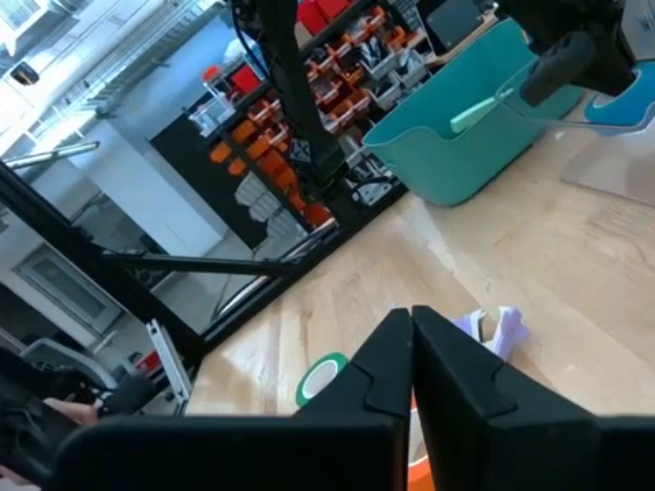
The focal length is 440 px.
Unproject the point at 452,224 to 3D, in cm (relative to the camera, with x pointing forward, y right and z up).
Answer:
(52.4, 15.1, 2.5)

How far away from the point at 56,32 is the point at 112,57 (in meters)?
0.742

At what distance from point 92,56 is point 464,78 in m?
4.421

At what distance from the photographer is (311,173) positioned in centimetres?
69.4

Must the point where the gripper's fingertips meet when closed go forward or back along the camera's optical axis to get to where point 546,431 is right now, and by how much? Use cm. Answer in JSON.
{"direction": "back", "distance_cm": 6.8}

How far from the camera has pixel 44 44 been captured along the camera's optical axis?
3.790 m

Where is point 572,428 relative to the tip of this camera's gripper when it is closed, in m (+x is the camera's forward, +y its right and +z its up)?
(-0.072, 0.001, 0.004)

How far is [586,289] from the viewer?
30.1cm

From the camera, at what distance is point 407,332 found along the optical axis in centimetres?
8.7

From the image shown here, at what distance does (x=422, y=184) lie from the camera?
55.0cm

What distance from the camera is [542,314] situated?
31.3 cm

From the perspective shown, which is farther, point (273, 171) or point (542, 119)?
point (273, 171)

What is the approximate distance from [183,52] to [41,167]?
1887mm

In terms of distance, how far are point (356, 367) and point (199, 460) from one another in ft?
0.126

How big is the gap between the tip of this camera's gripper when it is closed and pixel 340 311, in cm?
45.0

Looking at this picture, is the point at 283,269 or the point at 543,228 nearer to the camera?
the point at 543,228

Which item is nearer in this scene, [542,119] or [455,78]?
[542,119]

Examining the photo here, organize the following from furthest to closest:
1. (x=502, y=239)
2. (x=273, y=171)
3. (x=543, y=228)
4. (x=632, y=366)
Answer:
1. (x=273, y=171)
2. (x=502, y=239)
3. (x=543, y=228)
4. (x=632, y=366)

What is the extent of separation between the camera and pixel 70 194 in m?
4.880

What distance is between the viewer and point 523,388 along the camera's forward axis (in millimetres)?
63

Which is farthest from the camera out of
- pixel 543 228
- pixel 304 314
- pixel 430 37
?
pixel 430 37

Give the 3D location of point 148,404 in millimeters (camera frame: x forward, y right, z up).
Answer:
(815, -319, -284)

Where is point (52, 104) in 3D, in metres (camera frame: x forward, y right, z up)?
(4.379, -2.573, 1.327)

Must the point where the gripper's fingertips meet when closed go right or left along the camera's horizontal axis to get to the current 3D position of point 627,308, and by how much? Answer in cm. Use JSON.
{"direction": "right", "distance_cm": 17.1}

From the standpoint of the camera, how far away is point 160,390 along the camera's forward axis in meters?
0.812

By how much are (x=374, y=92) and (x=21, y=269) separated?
13.580ft

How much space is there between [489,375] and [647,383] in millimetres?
220
